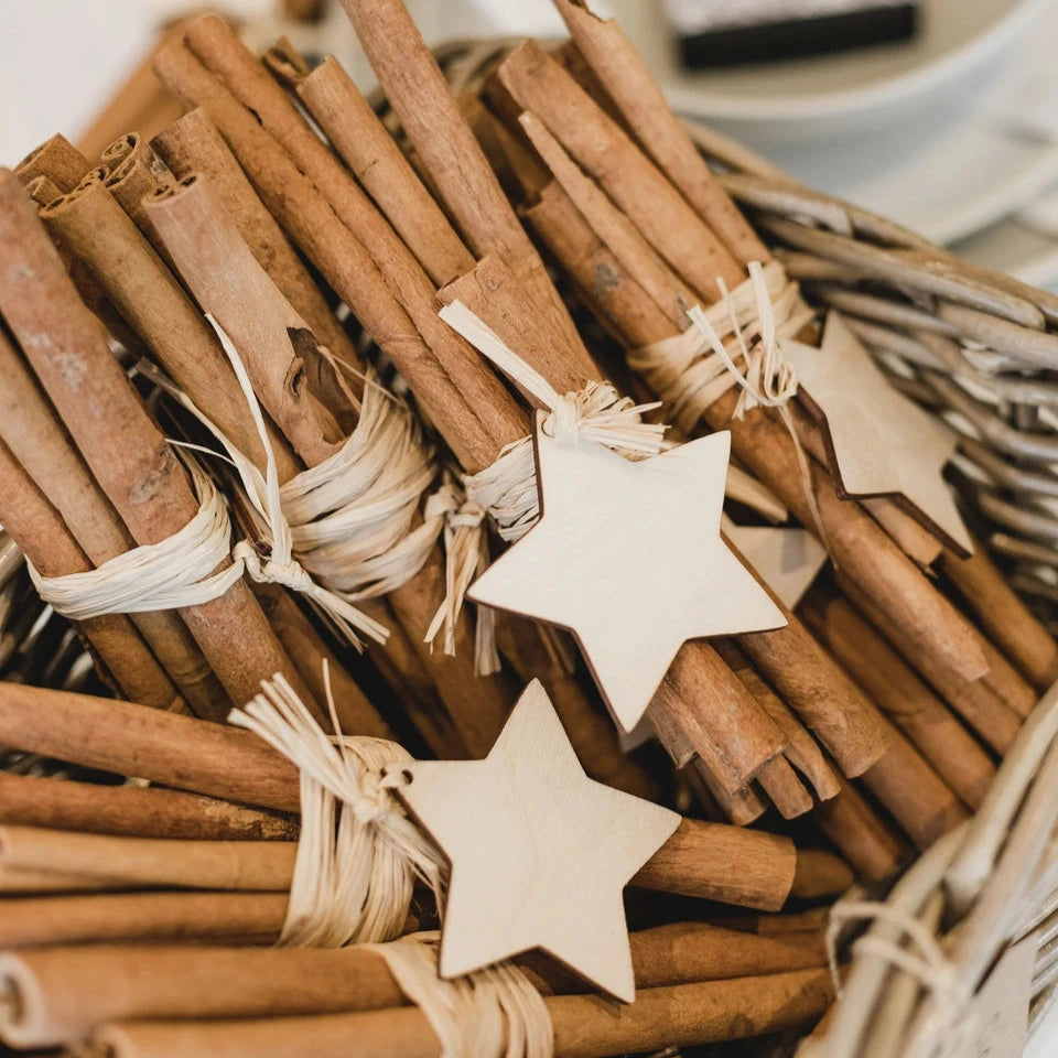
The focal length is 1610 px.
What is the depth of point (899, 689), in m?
0.284
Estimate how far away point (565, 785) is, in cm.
24.5
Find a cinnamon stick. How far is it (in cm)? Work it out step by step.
Pixel: (311, 419)
Opposite edges: (174, 190), (496, 732)
Span in pixels = √((496 − 174)² + (732 − 190)²) = 630 px
Real span ≈ 9.7 cm
Depth = focal length × real span / span in pixels = 1610 × 9.7 / 630 = 24.8 cm
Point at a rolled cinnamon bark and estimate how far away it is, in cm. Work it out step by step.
Pixel: (785, 466)
Opposite edges: (533, 206), (983, 673)
Span in pixels = √((983 − 533)² + (673 − 206)²) = 649 px
Real span ≈ 10.9 cm
Depth = focal length × real span / span in pixels = 1610 × 10.9 / 649 = 27.0 cm
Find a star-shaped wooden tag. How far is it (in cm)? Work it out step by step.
Pixel: (535, 850)
Opposite edges: (490, 751), (618, 997)
Span in pixels = √((618 − 490)² + (997 − 751)²) = 277 px
Real span ≈ 4.1 cm
Depth = focal length × real span / span in pixels = 1610 × 4.1 / 277 = 23.8 cm
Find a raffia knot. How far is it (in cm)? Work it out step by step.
Pixel: (343, 826)
Opposite edges: (279, 676), (380, 938)
Span in pixels = √((380 − 279)² + (938 − 676)²) = 281 px
Real span ≈ 4.1 cm
Depth = focal length × real span / span in pixels = 1610 × 4.1 / 281 = 23.5 cm
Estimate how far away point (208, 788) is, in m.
0.240
